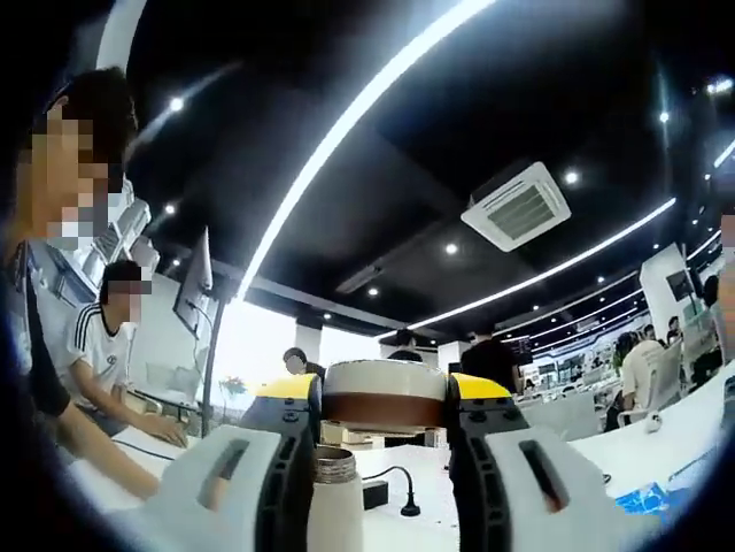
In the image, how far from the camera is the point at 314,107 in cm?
163.0

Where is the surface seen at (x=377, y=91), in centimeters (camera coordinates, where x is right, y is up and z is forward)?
(-2.2, 109.0, 122.7)

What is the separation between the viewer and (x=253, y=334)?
13.141ft

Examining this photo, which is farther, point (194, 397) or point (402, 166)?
point (402, 166)

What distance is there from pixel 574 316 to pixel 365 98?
6.562 metres

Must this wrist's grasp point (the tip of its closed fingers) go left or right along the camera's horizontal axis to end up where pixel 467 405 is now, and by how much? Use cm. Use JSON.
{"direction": "right", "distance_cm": 2.1}

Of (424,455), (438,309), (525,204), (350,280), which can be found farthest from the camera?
(438,309)

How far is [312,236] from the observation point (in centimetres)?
299.0

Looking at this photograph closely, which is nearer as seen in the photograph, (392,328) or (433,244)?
(433,244)

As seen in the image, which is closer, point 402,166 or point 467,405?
point 467,405

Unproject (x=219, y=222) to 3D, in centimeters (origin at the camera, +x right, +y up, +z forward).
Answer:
(-216.2, 59.0, 270.6)

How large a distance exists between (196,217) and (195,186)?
60.0 cm

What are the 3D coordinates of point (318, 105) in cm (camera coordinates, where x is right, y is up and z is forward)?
(-50.6, 131.3, 161.5)

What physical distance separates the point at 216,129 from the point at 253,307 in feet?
11.440

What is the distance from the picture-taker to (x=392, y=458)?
2.356ft

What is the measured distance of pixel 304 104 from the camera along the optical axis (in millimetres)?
1595

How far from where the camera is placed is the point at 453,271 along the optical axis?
139.53 inches

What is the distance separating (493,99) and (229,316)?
4.983m

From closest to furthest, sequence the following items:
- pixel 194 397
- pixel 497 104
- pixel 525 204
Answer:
pixel 194 397 → pixel 497 104 → pixel 525 204

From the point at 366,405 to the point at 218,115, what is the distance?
2.532 m

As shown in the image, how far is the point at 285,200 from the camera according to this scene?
6.497 ft

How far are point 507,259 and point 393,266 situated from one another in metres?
1.693

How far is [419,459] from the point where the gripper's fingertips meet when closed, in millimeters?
874

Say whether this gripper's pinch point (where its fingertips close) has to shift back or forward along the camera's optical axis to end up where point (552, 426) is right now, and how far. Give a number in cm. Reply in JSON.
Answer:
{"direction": "forward", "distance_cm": 50.9}

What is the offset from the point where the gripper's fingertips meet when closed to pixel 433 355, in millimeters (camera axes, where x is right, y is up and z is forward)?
(1308, -2183, 5567)

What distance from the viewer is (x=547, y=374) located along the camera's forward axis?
178.69 inches

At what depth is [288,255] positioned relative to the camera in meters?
3.359
